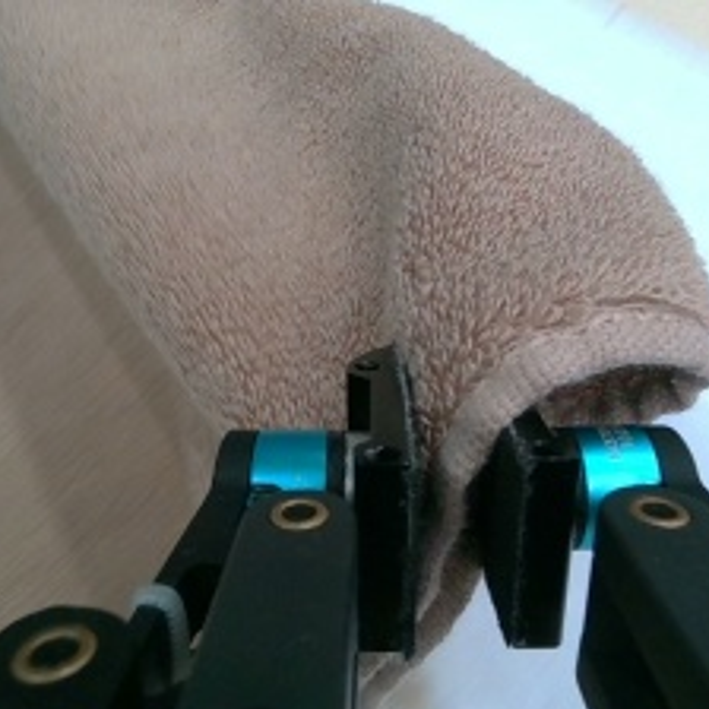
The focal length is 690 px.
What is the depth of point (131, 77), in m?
0.20
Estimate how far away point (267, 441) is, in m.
0.09
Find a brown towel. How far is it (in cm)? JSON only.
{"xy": [333, 194], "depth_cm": 15.7}
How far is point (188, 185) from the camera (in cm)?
17.0
